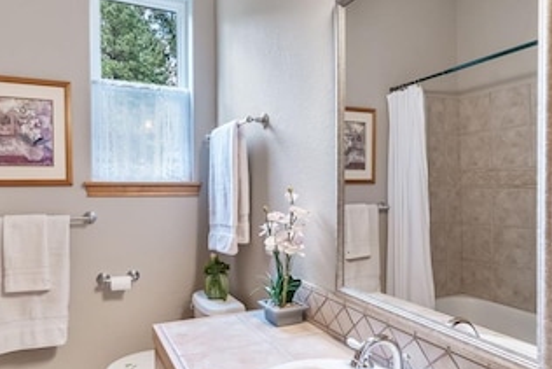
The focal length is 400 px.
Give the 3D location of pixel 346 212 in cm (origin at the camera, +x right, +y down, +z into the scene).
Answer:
(22, 9, 127)

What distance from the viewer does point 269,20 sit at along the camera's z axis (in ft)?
5.54

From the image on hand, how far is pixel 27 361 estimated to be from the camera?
1912 millimetres

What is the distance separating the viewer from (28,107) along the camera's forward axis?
6.20 ft

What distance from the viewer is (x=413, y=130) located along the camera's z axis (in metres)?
1.06

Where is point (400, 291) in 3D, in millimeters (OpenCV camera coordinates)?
(336, 288, 1089)

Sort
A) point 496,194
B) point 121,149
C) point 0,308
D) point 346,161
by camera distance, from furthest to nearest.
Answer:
point 121,149 → point 0,308 → point 346,161 → point 496,194

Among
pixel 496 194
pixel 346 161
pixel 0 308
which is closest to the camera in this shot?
pixel 496 194

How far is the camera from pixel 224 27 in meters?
2.17

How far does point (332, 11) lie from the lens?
1301mm

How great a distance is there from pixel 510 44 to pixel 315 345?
3.06 ft

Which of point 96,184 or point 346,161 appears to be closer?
point 346,161

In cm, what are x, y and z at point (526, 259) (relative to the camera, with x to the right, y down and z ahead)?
(48, 14, 78)

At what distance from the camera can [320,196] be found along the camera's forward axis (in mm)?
1391

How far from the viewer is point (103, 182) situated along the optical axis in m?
2.04

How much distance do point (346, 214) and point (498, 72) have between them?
0.60 m

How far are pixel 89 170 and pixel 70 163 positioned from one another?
0.33 ft

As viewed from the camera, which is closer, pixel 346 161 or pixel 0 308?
pixel 346 161

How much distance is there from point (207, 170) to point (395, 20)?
145cm

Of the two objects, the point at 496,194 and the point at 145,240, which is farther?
the point at 145,240

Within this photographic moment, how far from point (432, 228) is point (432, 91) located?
0.34m

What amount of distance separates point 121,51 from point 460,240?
2.01m

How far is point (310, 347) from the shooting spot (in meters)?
1.19
